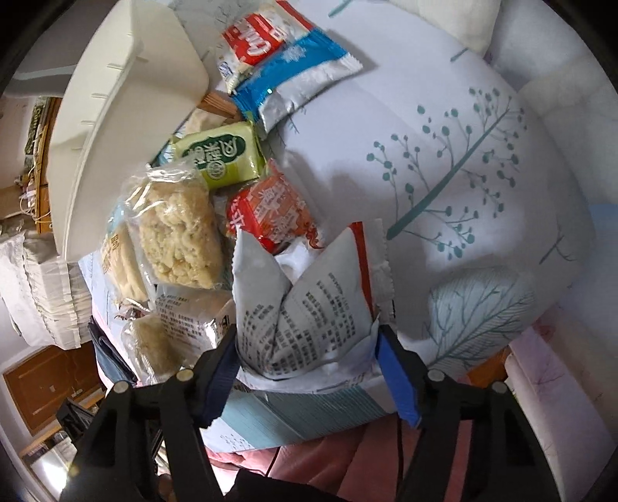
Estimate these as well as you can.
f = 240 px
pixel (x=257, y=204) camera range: 128 mm
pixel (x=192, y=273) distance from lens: 153 mm
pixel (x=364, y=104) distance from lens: 118 mm
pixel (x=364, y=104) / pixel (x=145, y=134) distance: 159 mm
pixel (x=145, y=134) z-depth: 127 mm
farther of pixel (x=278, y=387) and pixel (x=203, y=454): pixel (x=278, y=387)
